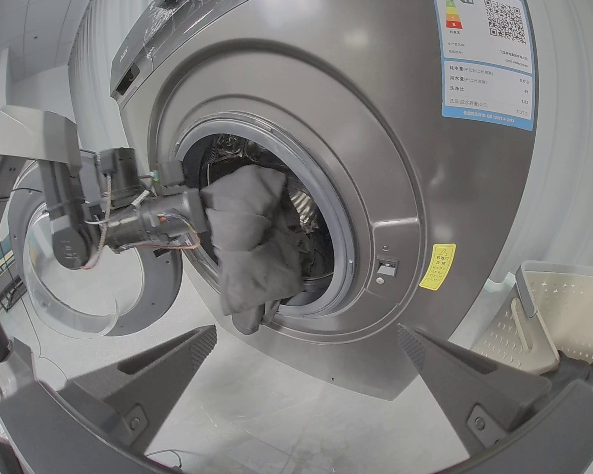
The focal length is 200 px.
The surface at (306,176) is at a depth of 17.1 centimeters.
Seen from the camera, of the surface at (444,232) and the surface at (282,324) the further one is the surface at (282,324).
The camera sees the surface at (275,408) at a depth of 42.7 centimeters.
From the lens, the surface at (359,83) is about 10.7 centimeters away.
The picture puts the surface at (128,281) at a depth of 34.0 centimeters.
